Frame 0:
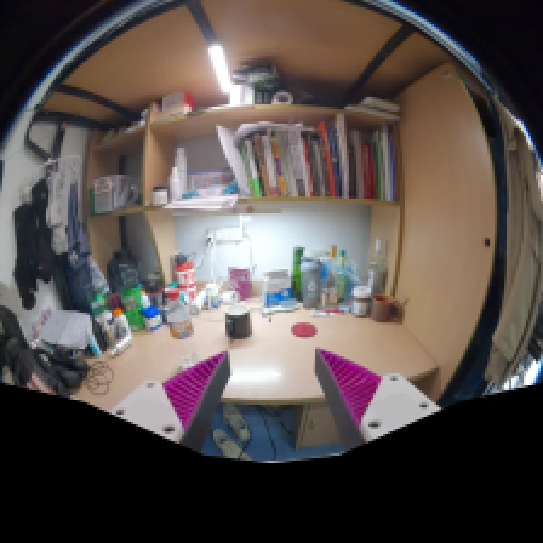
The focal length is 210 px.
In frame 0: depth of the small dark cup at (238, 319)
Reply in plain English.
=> It's 703 mm away.
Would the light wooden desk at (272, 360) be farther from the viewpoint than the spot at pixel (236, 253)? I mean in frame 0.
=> no
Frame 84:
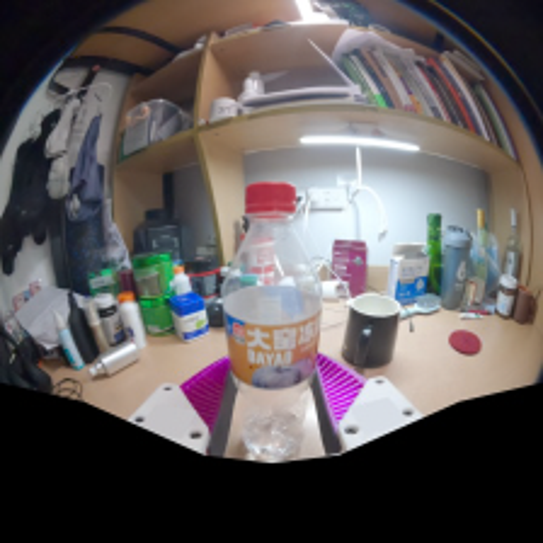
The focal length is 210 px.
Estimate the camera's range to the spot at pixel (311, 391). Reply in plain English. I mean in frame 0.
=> 479 mm, roughly.
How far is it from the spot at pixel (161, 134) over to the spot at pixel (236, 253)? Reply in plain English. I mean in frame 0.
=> Looks like 747 mm.
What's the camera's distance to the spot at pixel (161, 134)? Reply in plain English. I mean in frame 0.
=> Approximately 696 mm.
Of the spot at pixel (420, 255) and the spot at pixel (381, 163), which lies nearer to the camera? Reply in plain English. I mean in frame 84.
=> That's the spot at pixel (420, 255).
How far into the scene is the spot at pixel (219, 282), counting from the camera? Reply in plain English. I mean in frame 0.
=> Roughly 1152 mm from the viewpoint.
